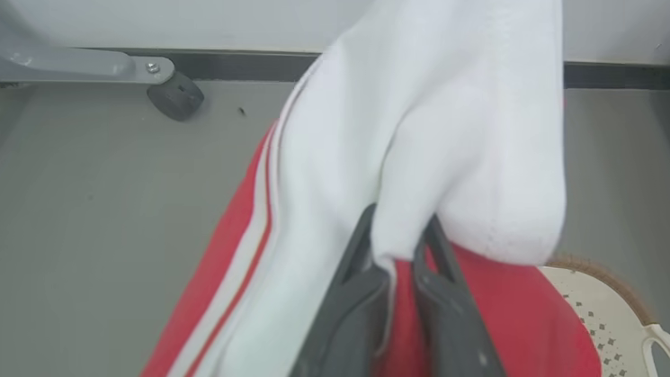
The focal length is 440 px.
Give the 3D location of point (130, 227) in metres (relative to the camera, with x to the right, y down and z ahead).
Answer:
(-0.232, 0.046, 0.537)

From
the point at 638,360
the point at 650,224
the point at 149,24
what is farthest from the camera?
the point at 149,24

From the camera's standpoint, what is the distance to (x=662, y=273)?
48.5cm

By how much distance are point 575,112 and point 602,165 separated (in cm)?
9.6

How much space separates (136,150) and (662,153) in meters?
0.726

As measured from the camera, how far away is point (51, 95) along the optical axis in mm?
647

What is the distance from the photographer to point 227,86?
0.654 metres

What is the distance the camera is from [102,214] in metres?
0.546

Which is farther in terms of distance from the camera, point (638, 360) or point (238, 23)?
point (238, 23)

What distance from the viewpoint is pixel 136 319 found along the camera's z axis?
1.569 feet

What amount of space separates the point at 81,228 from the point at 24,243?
0.060m

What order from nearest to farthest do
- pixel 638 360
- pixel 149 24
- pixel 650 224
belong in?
pixel 638 360 → pixel 650 224 → pixel 149 24

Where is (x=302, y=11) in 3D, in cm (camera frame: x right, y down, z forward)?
(-3.9, -22.4, 57.2)

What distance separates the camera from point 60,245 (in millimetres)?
527

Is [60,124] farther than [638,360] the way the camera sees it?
Yes

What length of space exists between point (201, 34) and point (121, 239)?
0.281 meters

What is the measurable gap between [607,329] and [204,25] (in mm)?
578

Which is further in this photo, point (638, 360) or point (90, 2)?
point (90, 2)

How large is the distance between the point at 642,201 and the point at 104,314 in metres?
0.666

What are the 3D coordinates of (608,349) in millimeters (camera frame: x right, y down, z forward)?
(234, 139, 341)

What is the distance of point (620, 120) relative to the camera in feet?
2.008

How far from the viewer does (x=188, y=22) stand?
59.4 centimetres

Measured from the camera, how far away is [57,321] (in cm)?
47.9
